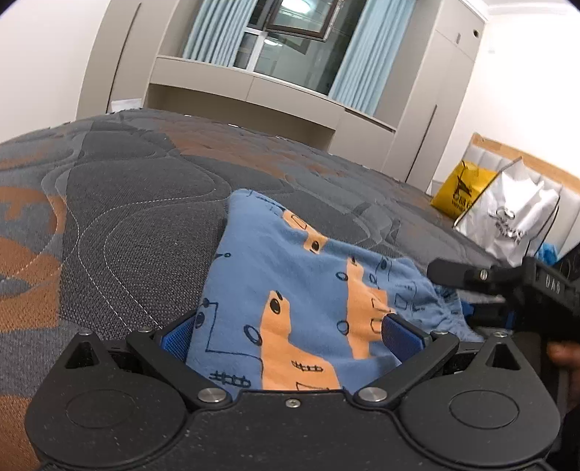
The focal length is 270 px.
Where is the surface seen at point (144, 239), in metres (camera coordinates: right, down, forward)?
(-0.119, 0.002, 0.201)

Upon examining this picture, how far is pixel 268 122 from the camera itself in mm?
2030

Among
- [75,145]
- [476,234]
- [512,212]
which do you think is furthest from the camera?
[476,234]

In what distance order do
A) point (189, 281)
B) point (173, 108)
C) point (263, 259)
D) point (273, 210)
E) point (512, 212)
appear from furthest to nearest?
point (173, 108) → point (512, 212) → point (273, 210) → point (189, 281) → point (263, 259)

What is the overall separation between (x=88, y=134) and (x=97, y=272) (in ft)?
1.55

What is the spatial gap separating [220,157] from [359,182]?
1.632 ft

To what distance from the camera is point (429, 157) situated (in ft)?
6.62

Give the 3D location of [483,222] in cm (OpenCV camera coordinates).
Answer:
(61.4, -5.0, 71.5)

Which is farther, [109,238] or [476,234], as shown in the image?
[476,234]

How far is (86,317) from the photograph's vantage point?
0.11 m

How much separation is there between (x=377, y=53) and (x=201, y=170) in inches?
91.35

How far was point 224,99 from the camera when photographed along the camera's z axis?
1854 mm

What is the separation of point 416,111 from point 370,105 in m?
0.48

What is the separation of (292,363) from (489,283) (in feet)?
0.42

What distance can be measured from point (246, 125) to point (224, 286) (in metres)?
2.13

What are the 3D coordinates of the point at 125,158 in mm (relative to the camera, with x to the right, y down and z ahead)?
(-261, -125, 365)

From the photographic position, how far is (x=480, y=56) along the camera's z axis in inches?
61.85

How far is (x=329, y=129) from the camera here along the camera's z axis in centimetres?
186.8

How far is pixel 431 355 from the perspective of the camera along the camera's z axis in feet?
0.23

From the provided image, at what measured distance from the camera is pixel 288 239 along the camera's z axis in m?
0.18

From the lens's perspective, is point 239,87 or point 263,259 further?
point 239,87

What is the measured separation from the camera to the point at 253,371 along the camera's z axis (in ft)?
0.29

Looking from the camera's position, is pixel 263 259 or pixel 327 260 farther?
pixel 327 260
